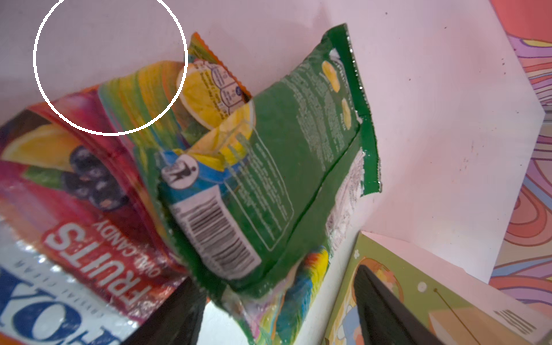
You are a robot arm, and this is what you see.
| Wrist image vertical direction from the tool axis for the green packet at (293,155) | up |
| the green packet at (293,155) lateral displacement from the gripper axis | 0.8 cm right |
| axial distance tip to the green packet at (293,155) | 1.9 cm |
